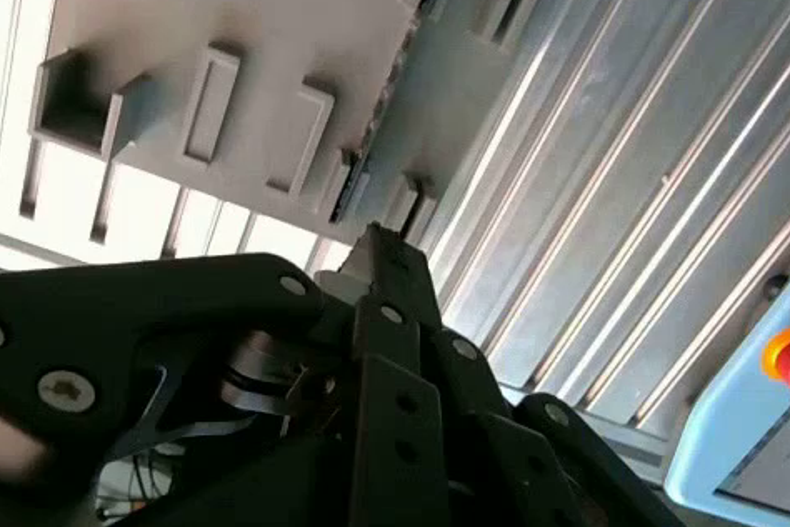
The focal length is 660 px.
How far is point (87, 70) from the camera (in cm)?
32.1
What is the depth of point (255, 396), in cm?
11.1
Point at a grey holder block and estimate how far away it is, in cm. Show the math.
Pixel: (69, 117)
Edges: (36, 88), (148, 121)
Size in pixels = √((148 - 36)² + (121 - 88)²) = 117 px
Actual size ≈ 5.4 cm
Distance from the camera = focal length × actual size / size in pixels = 660 × 5.4 / 117 = 30.5 cm
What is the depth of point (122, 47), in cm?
31.5
